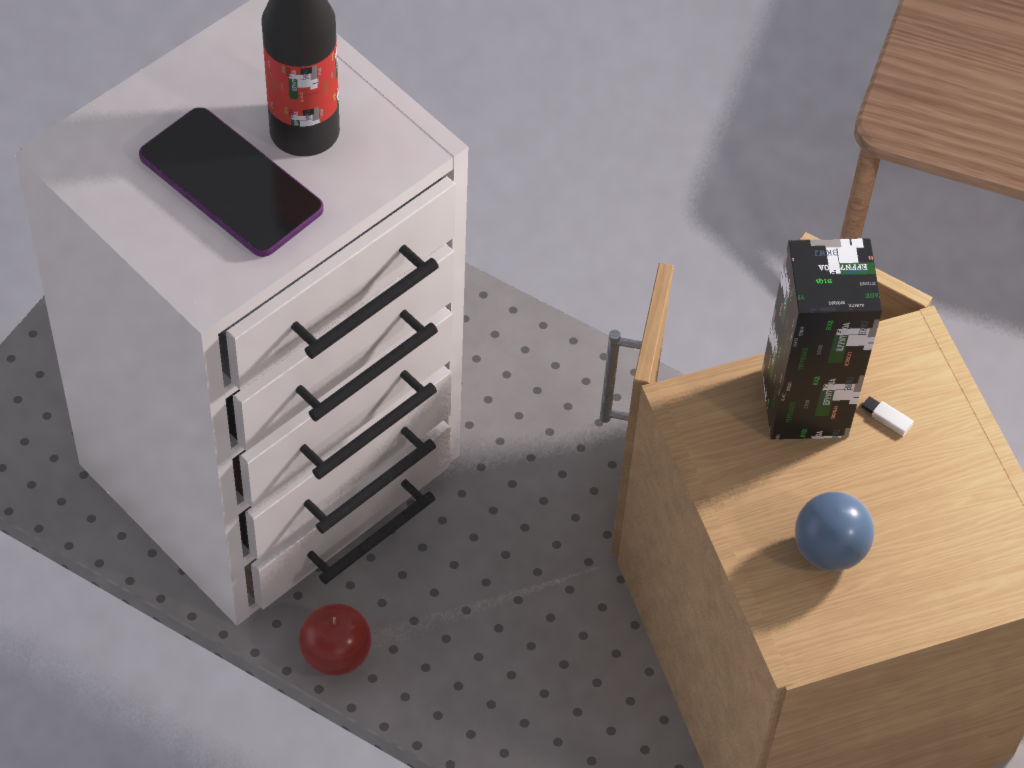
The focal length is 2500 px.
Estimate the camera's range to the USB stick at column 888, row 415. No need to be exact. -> Approximately 2.2 m.
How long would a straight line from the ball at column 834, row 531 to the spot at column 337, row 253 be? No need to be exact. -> Approximately 0.5 m.
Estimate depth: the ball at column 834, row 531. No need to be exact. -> Approximately 2.1 m.
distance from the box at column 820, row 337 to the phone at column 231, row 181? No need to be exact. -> Approximately 0.5 m.
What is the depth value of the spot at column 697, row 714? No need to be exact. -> Approximately 2.3 m.
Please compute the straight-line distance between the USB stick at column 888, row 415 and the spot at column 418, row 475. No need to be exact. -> Approximately 0.5 m.
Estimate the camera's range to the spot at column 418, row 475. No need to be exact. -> Approximately 2.5 m.
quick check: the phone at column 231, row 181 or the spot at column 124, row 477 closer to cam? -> The phone at column 231, row 181.
